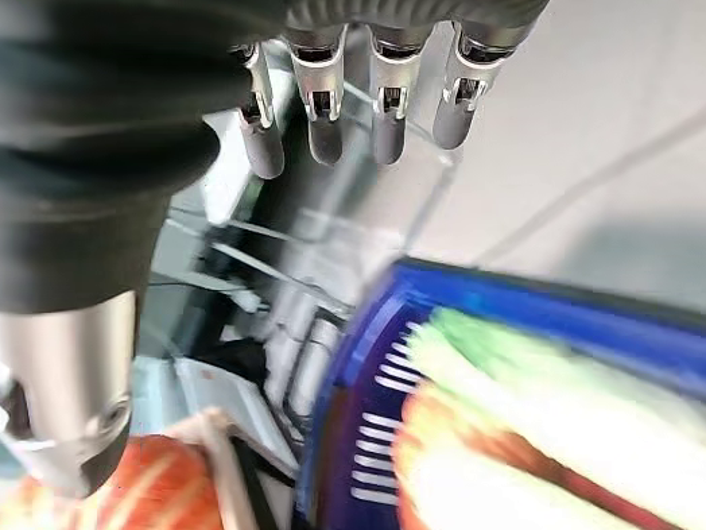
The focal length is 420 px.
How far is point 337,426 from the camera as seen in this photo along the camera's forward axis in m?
0.542

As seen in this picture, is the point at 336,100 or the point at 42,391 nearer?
the point at 42,391

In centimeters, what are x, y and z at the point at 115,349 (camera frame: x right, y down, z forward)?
(-4.1, 1.5, 7.4)

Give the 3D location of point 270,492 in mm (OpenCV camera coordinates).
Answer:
(-96, 261, 490)

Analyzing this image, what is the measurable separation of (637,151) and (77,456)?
0.965 m

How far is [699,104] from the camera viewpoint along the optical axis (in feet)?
2.443

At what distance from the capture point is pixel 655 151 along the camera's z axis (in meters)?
0.781

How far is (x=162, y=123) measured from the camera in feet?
0.188

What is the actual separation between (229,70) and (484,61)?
0.089 m

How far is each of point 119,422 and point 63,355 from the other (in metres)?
0.028

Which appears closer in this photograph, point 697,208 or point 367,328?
point 367,328

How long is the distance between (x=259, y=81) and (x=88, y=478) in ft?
0.359

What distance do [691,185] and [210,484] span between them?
837 millimetres

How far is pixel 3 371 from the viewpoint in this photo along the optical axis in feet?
0.212

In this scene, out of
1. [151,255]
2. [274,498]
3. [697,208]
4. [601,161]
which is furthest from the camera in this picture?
[601,161]

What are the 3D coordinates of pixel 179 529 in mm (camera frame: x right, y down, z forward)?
(-162, 247, 401)

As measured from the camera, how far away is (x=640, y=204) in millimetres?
769

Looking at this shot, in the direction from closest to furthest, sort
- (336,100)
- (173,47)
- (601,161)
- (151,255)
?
(173,47) < (151,255) < (336,100) < (601,161)

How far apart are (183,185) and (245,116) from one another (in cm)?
9.0

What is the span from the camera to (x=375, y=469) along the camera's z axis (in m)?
0.554

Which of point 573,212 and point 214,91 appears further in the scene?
point 573,212

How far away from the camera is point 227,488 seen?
45.3 centimetres

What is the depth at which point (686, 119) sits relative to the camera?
75.4 cm
